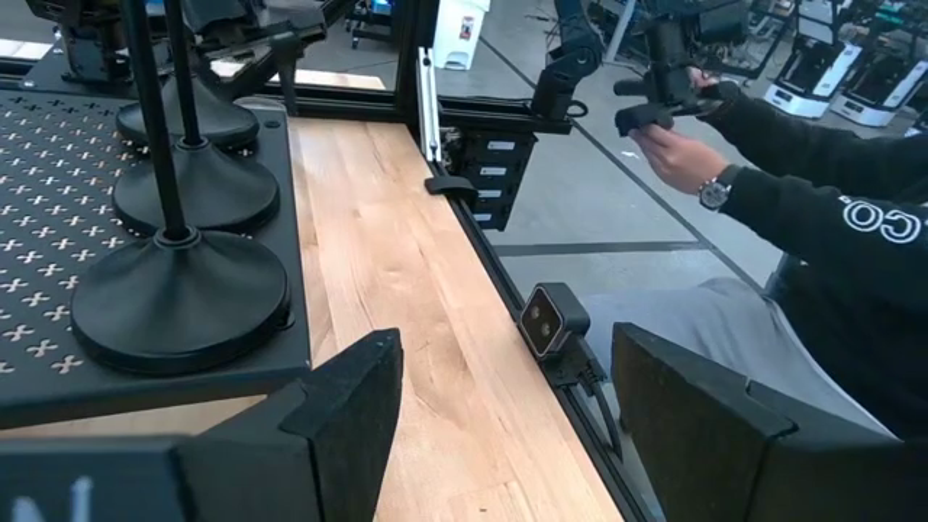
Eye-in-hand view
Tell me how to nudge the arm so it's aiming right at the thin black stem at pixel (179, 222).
left 4.1 in / up 0.6 in
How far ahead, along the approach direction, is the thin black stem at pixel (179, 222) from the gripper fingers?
2.0 in
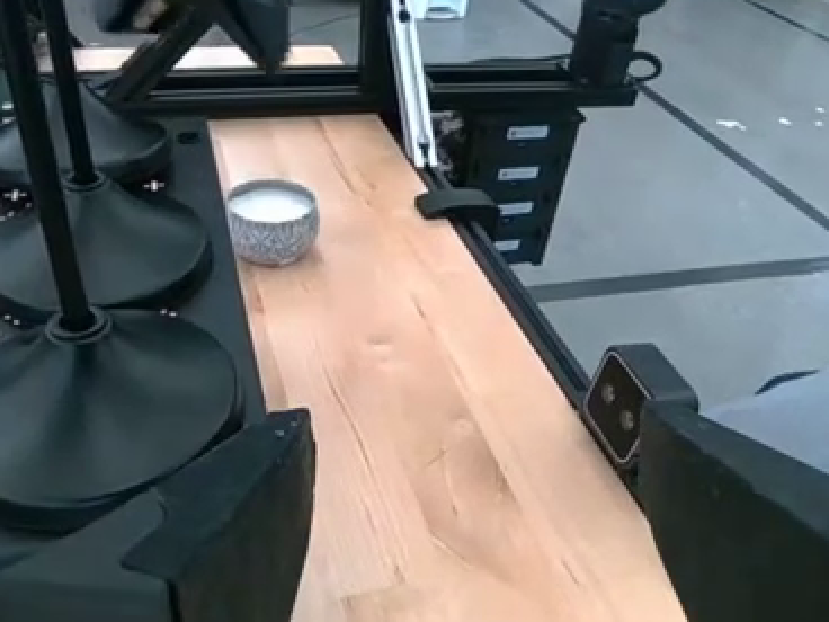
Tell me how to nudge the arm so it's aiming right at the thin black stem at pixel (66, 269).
left 3.3 in / up 0.5 in
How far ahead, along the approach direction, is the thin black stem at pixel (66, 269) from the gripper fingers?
1.9 in
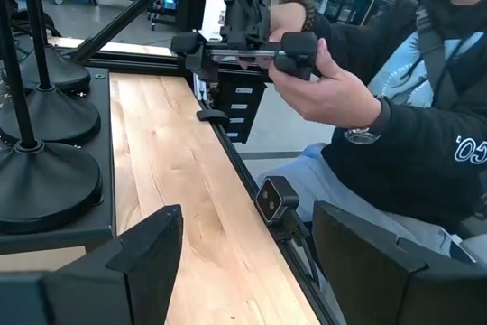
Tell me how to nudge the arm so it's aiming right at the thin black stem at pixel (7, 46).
left 4.3 in / up 2.4 in
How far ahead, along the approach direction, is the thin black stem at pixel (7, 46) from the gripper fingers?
1.7 in
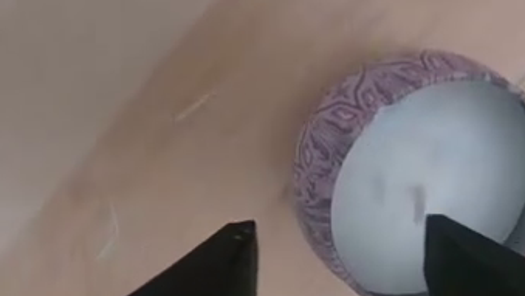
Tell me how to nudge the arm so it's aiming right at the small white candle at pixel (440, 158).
right 1.0 in / up 0.4 in
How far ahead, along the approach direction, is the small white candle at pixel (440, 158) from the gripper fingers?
0.8 in
